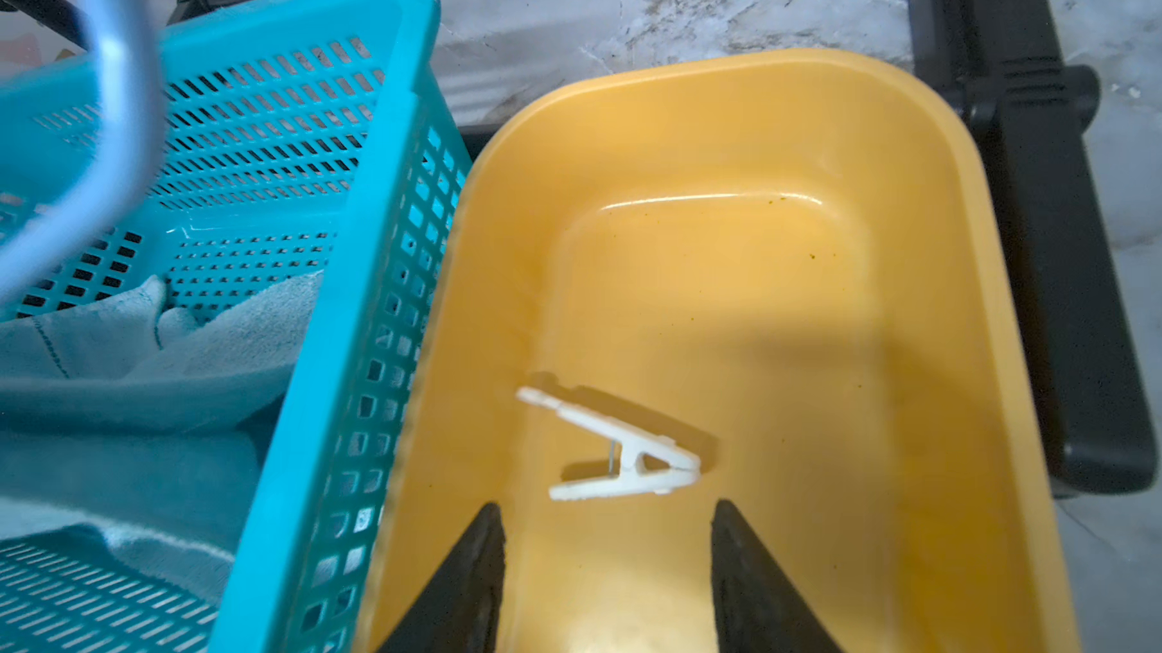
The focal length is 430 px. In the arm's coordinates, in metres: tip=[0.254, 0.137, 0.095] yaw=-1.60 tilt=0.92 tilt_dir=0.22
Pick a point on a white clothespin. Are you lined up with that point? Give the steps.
White clothespin: at (638, 467)
Where the gripper would land if lowered vertically: (672, 509)
Error right in the picture ≈ -0.011 m
Error up in the picture ≈ 0.014 m
Picture right, in the arm's axes = (cos(yaw), sin(yaw)) = (cos(-1.60), sin(-1.60)) = (-0.029, -1.000)
Picture up, in the arm's axes = (-sin(yaw), cos(yaw)) = (1.000, -0.029)
Move = error right × picture right + error up × picture up = -0.011 × (-0.029, -1.000) + 0.014 × (1.000, -0.029) = (0.014, 0.011) m
Target = tip + move = (0.254, 0.137) + (0.014, 0.011) = (0.268, 0.148) m
Length of the move = √(0.014² + 0.011²) = 0.018 m
Lined up (within 0.02 m)? 0.018 < 0.02, so yes
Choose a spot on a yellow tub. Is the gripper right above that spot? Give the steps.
Yellow tub: at (733, 271)
Where the gripper would land if lowered vertically: (672, 509)
Error right in the picture ≈ 0.032 m
Error up in the picture ≈ 0.085 m
Picture right, in the arm's axes = (cos(yaw), sin(yaw)) = (cos(-1.60), sin(-1.60)) = (-0.029, -1.000)
Picture up, in the arm's axes = (-sin(yaw), cos(yaw)) = (1.000, -0.029)
Move = error right × picture right + error up × picture up = 0.032 × (-0.029, -1.000) + 0.085 × (1.000, -0.029) = (0.084, -0.034) m
Target = tip + move = (0.254, 0.137) + (0.084, -0.034) = (0.338, 0.103) m
Length of the move = √(0.084² + (-0.034)²) = 0.091 m
Lined up (within 0.02 m)? 0.091 ≥ 0.02, so no
